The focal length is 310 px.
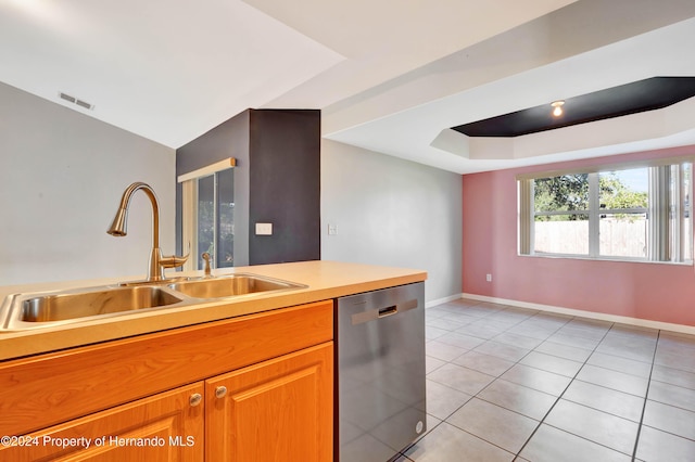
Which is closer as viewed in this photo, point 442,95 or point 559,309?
point 442,95

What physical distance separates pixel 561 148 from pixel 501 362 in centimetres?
270

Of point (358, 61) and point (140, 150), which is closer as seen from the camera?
point (358, 61)

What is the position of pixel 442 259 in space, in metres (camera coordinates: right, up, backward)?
(1.49, -0.45, -4.78)

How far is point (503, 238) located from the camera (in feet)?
15.6

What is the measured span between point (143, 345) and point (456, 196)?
499 cm

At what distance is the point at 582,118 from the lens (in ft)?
11.4

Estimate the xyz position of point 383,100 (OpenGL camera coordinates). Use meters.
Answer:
(0.32, 1.14, -2.67)

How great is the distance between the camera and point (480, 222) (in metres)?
5.04

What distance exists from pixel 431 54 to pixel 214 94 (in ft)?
6.60

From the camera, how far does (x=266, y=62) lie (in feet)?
7.49

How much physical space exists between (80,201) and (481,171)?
568cm

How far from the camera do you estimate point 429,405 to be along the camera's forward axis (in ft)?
6.69

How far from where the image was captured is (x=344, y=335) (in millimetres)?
1238

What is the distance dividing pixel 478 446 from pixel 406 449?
388mm

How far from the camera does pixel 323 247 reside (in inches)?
125

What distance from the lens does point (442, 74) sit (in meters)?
2.27

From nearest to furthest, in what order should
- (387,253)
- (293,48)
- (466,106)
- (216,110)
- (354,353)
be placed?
(354,353) < (293,48) < (466,106) < (216,110) < (387,253)

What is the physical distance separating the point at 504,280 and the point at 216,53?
184 inches

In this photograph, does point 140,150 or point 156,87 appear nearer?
point 156,87

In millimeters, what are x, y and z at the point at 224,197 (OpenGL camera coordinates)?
(-1420, 382, -3523)

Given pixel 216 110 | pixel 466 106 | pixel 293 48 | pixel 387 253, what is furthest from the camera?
pixel 387 253

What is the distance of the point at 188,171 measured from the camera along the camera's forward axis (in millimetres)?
4176
